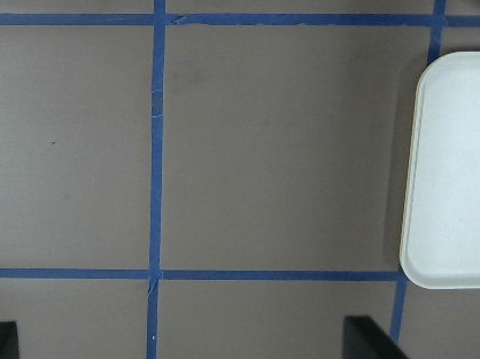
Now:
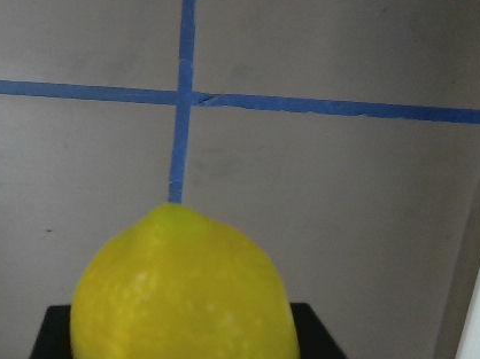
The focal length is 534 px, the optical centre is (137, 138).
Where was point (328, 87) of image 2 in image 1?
[273, 3]
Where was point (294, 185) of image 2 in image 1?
[253, 88]
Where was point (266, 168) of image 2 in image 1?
[230, 74]
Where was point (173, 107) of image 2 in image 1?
[151, 27]
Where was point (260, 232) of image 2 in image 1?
[229, 131]
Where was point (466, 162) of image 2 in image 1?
[388, 59]
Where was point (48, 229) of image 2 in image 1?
[53, 142]
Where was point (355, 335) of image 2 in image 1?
[317, 221]
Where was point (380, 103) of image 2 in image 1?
[314, 14]
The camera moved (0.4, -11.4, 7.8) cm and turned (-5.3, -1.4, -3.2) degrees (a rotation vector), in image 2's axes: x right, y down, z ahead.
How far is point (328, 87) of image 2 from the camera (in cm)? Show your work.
Match in image 1: (273, 3)
Lens distortion: small
With the camera's turn undone = (273, 3) rotated by (5.3, 1.4, 3.2) degrees = (300, -44)
Disparity in y = -44 - 87 = -131 px
Pixels from centre = -44 - 138 = -182 px
Depth = (focal length * move down - pixels from centre * move ahead) / disparity = (534 * (-11.4) - (-182) * 7.8) / (-131) = (-6087.6 - (-1419.6)) / (-131) = -4668 / (-131) = 35.6 cm
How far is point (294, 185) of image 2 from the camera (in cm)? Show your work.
Match in image 1: (253, 88)
Lens distortion: small
With the camera's turn undone = (253, 88) rotated by (5.3, 1.4, 3.2) degrees = (272, 44)
Disparity in y = 44 - 185 = -141 px
Pixels from centre = 44 - 138 = -94 px
Depth = (focal length * move down - pixels from centre * move ahead) / disparity = (534 * (-11.4) - (-94) * 7.8) / (-141) = (-6087.6 - (-733.2)) / (-141) = -5354.4 / (-141) = 38.0 cm
